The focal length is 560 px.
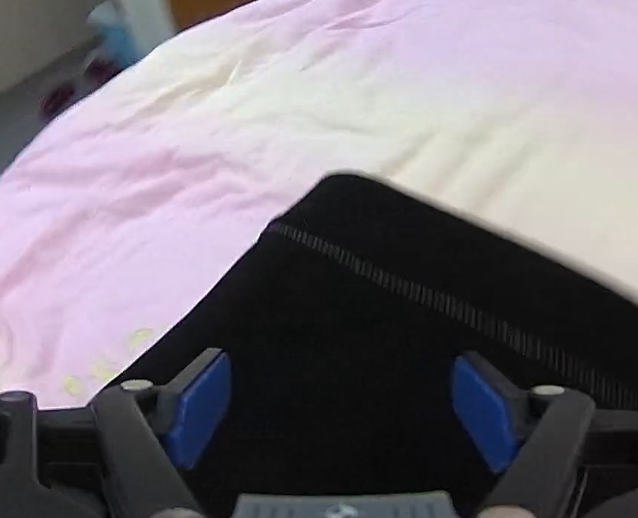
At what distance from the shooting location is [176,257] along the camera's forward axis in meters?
0.433

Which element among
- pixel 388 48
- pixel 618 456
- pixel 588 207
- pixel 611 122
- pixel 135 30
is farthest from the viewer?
pixel 135 30

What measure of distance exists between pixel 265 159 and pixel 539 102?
0.877ft

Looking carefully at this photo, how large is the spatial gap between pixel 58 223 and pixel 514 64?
1.646 ft

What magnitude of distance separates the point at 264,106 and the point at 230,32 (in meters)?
0.241

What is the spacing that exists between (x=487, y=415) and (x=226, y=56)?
2.231 feet

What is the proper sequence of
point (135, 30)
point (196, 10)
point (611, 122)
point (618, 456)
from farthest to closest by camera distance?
point (135, 30), point (196, 10), point (611, 122), point (618, 456)

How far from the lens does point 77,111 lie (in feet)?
2.176

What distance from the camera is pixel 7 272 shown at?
0.467 metres

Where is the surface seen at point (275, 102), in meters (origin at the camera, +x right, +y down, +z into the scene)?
(-0.047, -0.165, 0.579)

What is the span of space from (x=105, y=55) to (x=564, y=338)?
3405mm

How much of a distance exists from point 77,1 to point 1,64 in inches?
25.01

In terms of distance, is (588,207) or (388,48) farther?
(388,48)

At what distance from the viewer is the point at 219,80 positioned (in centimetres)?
65.8

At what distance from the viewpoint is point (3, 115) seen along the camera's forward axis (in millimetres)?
2876

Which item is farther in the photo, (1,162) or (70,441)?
(1,162)

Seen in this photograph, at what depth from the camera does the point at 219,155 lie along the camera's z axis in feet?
1.726

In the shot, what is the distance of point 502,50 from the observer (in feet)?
1.907

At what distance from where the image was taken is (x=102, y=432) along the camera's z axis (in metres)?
0.079

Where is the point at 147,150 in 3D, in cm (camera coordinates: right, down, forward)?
(-17.9, -11.0, 55.4)

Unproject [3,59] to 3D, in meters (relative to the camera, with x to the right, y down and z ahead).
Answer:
(-1.999, -1.213, 2.946)

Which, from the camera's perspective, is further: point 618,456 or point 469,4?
point 469,4

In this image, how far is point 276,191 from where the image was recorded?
1.527 feet
